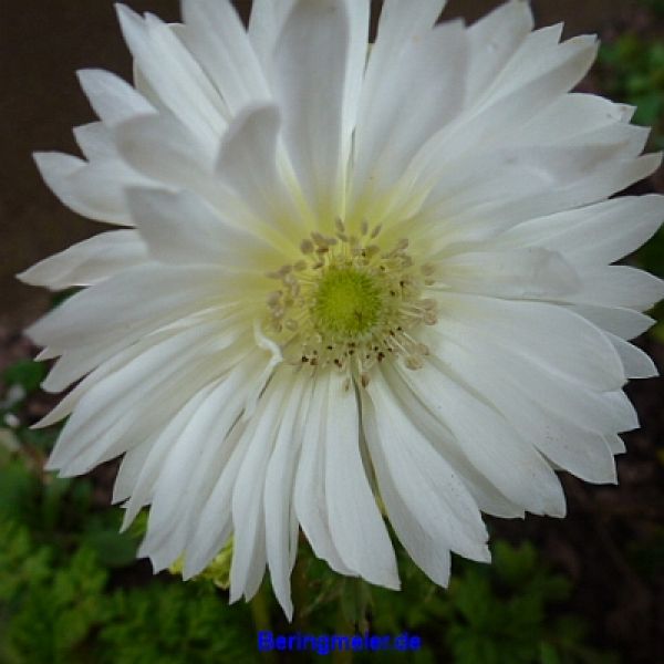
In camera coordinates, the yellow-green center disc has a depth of 14.2 cm.
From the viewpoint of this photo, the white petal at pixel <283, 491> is 13.2 cm away.
